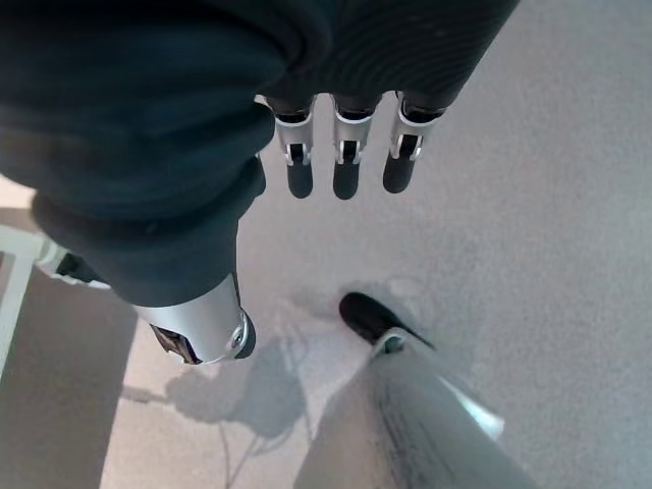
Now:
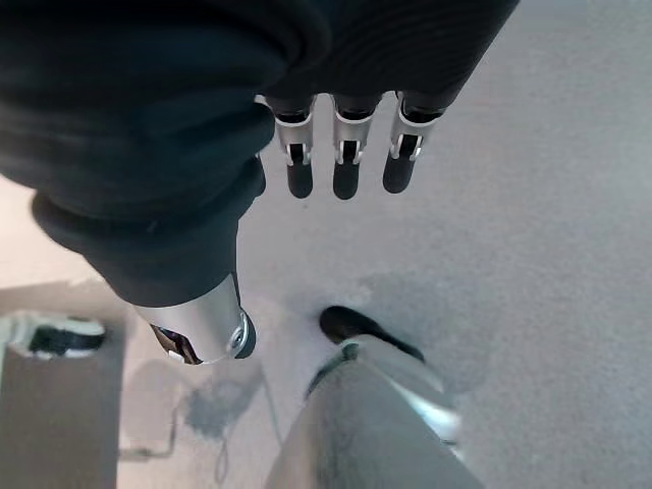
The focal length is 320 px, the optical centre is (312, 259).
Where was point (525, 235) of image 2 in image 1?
[556, 257]
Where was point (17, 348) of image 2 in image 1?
[46, 269]
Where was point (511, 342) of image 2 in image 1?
[523, 355]
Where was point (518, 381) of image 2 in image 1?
[521, 392]
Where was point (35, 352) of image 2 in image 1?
[63, 276]
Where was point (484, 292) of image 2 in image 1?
[506, 303]
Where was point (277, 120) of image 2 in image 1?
on the gripper
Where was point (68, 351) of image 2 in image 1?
[92, 282]
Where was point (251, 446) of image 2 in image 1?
[252, 406]
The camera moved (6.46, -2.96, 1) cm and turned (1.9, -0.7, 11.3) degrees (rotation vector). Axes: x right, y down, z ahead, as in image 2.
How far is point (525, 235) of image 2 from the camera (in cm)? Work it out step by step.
In image 1: (556, 257)
Lens distortion: small
Corrected for the turn = (556, 257) rotated by (-1.9, 0.7, -11.3) degrees = (558, 219)
Parallax in x = 558 − 525 = 33 px
Pixels from centre = 558 − 312 = 246 px
Depth = (focal length × move right − pixels from centre × move ahead) ÷ parallax = (320 × 6.46 − 246 × 1) ÷ 33 = (2067.2 − 246) ÷ 33 = 1821.2 ÷ 33 = 55.2 cm
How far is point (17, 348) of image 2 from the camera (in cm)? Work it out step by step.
In image 1: (46, 269)
Lens distortion: small
Corrected for the turn = (46, 269) rotated by (-1.9, 0.7, -11.3) degrees = (59, 331)
Parallax in x = 59 − 17 = 42 px
Pixels from centre = 59 − 312 = -253 px
Depth = (focal length × move right − pixels from centre × move ahead) ÷ parallax = (320 × 6.46 − (-253) × 1) ÷ 42 = (2067.2 − (-253)) ÷ 42 = 2320.2 ÷ 42 = 55.2 cm
